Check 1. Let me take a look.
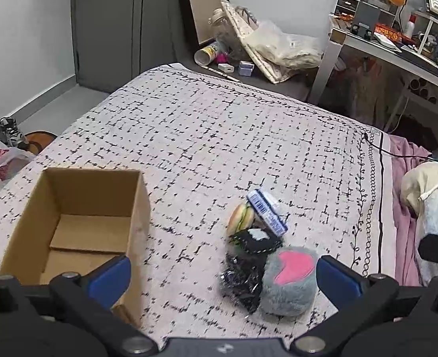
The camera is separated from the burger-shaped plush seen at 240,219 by 38.8cm.
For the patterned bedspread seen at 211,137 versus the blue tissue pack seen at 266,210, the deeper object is the patterned bedspread.
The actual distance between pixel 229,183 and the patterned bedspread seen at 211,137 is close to 14.0cm.
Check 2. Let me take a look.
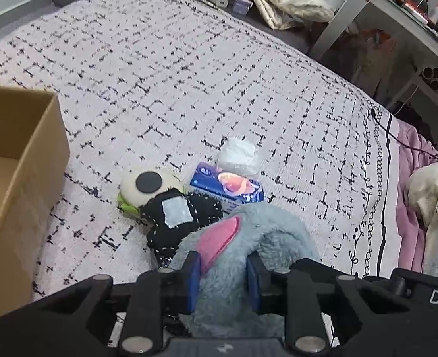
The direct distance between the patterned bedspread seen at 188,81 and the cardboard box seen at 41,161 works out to 26.3cm.
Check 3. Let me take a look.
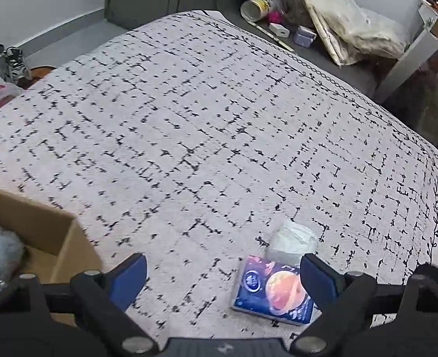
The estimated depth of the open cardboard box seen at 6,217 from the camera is 20.1cm.
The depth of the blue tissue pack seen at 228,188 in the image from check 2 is 27.2cm.
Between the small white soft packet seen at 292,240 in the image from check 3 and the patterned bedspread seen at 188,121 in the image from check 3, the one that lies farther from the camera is the patterned bedspread.
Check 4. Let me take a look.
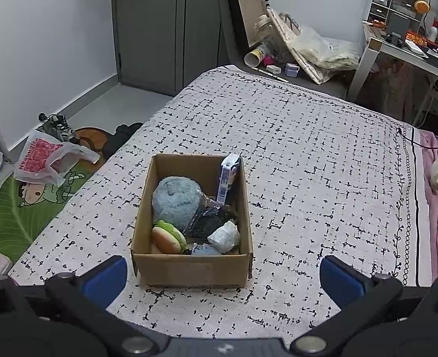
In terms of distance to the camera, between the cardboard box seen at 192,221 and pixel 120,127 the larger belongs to pixel 120,127.
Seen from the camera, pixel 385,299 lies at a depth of 7.4cm.
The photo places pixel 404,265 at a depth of 44.7cm.
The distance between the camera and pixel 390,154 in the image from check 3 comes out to 41.9cm.
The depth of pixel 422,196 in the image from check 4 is 57.9cm.
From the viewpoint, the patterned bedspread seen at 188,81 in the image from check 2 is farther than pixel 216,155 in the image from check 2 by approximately 7.1cm.
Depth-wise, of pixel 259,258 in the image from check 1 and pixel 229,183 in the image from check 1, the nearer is pixel 259,258 in the image from check 1.
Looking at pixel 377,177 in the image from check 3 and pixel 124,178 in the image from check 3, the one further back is pixel 377,177 in the image from check 3.
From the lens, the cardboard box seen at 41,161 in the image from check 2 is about 19.4cm away.
